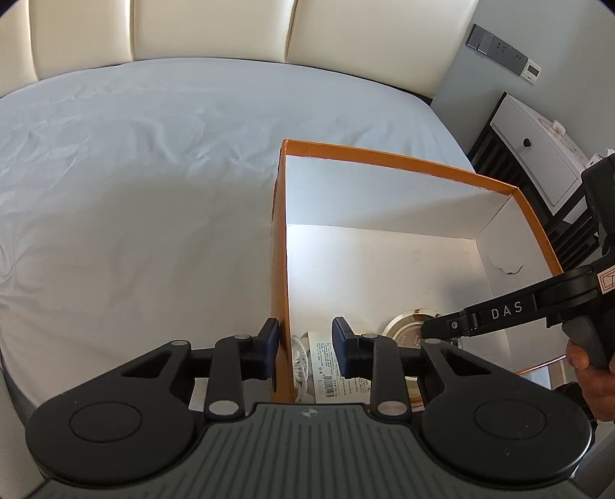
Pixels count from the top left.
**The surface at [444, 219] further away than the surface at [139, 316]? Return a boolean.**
true

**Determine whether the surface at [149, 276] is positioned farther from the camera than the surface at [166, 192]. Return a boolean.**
false

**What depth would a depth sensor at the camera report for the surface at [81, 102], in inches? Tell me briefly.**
17.3in from the camera.

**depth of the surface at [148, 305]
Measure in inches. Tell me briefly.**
Depth: 9.2in.

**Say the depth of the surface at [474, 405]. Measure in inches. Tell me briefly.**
Somewhere near 2.1in.

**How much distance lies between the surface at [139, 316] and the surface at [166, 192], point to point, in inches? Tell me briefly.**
Looks like 6.2in.

